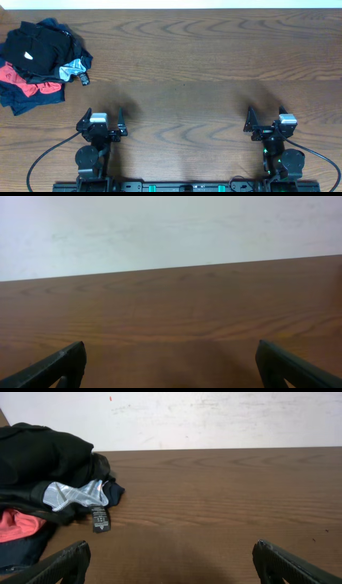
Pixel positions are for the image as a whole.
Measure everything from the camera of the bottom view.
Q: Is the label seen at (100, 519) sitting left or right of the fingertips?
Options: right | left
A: left
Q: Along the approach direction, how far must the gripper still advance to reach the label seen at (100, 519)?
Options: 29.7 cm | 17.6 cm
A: 17.6 cm
